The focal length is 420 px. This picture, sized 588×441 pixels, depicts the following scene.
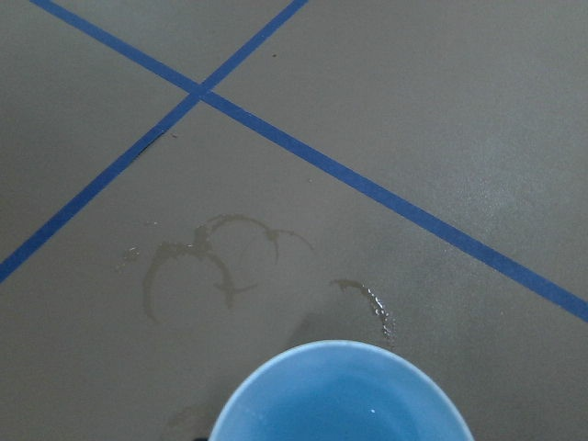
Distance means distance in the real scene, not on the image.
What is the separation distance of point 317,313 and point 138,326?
93 mm

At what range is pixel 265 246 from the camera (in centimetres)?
23.7

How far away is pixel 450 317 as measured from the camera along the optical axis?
0.705 feet

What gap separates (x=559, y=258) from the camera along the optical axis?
227mm

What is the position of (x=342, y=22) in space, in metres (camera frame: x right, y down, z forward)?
(0.036, -0.147, 0.318)

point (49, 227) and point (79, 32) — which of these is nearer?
point (49, 227)

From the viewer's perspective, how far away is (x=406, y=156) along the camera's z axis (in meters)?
0.261

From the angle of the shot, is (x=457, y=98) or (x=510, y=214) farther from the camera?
(x=457, y=98)

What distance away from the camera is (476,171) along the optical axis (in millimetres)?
254

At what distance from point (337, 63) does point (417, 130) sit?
0.252 feet

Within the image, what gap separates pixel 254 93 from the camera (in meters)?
0.289

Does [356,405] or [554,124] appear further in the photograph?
[554,124]

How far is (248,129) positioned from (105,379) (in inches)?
6.52

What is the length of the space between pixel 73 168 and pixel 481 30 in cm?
29.8

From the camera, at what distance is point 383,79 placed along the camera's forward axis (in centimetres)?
29.0

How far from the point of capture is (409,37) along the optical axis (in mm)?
308

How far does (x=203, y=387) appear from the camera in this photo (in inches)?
8.03

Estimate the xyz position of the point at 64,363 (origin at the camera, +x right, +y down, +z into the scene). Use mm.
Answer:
(-115, 72, 211)

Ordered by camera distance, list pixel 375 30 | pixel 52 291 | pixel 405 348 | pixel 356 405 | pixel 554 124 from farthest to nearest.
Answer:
pixel 375 30
pixel 554 124
pixel 52 291
pixel 405 348
pixel 356 405

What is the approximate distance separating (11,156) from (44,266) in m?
0.087

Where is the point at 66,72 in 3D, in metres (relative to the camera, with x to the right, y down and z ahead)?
(-0.164, -0.106, 0.304)

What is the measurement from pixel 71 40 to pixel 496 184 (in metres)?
0.317

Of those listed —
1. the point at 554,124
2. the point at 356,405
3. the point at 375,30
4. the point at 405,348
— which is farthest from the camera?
the point at 375,30
